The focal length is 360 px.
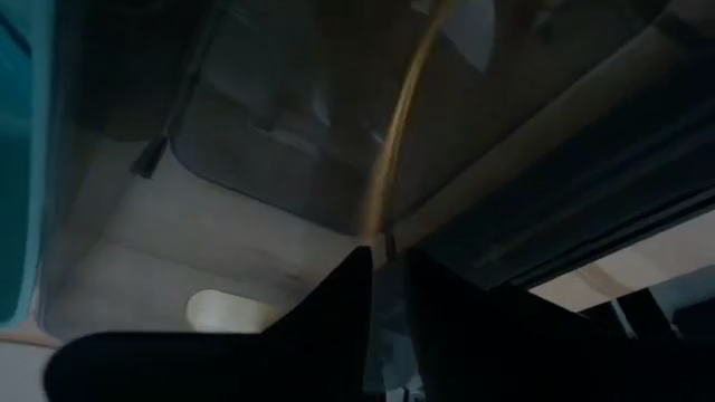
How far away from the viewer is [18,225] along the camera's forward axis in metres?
0.129

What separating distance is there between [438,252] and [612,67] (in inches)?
5.12

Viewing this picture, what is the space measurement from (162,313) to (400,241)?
0.689ft

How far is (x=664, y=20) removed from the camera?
126 mm

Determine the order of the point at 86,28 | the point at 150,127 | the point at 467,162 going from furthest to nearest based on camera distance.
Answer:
the point at 467,162 → the point at 150,127 → the point at 86,28

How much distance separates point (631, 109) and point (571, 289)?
0.171 metres

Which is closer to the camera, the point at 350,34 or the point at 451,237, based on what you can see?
the point at 350,34

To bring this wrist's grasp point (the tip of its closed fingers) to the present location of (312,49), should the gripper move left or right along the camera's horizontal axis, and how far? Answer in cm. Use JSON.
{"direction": "left", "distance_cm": 2.7}

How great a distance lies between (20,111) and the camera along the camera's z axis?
0.142 meters

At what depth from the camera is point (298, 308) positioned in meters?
0.067

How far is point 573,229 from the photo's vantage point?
0.209 m

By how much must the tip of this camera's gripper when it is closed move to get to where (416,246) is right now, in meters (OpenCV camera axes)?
(0.025, 0.007, 0.117)

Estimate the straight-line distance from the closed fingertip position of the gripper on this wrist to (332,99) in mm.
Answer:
75

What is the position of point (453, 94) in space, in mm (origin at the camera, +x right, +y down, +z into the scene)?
(38, -45, 147)

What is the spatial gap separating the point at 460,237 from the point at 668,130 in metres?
0.109

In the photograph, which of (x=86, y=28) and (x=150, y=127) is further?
(x=150, y=127)

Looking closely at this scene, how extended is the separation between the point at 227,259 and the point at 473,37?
0.191 m

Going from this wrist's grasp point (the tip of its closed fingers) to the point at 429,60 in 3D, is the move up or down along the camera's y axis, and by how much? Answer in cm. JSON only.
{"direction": "up", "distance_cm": 7.3}

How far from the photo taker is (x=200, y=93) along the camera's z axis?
0.140m

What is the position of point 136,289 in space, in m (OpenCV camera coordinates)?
(-0.163, 0.062, 0.262)

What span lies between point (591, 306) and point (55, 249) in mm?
396

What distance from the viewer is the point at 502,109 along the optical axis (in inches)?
6.04

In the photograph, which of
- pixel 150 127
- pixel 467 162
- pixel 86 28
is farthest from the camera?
pixel 467 162

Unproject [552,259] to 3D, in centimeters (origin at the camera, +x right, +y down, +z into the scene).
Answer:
(11.6, 3.3, 21.7)

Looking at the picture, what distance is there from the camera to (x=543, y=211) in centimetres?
19.8

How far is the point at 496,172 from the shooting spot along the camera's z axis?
0.593 feet

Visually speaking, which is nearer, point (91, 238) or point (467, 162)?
point (467, 162)
